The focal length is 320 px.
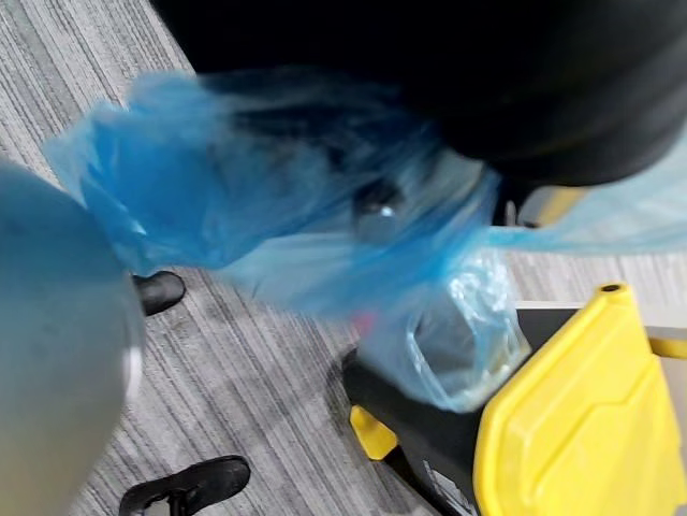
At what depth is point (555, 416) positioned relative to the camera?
0.30 metres

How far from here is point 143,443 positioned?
1.699 feet

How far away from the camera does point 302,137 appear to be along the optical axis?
7.2 centimetres

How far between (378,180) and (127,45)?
67.8cm

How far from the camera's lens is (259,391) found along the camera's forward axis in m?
0.60

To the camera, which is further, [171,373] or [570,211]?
[171,373]

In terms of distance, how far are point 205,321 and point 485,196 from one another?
58.2cm

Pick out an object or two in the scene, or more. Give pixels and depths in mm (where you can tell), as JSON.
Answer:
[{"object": "yellow-lidded bin", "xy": [580, 431], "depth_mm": 313}, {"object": "crumpled blue bag", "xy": [269, 205]}]

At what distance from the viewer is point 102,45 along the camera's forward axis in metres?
0.51

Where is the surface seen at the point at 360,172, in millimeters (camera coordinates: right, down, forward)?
(1, -22, 75)

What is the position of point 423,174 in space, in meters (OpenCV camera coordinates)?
(0.016, -0.021, 0.072)

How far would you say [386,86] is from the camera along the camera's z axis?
59 mm

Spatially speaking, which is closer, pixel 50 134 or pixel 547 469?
pixel 547 469

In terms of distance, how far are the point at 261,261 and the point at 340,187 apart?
3.7 cm

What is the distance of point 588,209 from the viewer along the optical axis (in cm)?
7.4

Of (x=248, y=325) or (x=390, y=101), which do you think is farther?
(x=248, y=325)

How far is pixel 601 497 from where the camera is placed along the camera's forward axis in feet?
1.07

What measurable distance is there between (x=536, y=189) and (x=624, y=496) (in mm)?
466
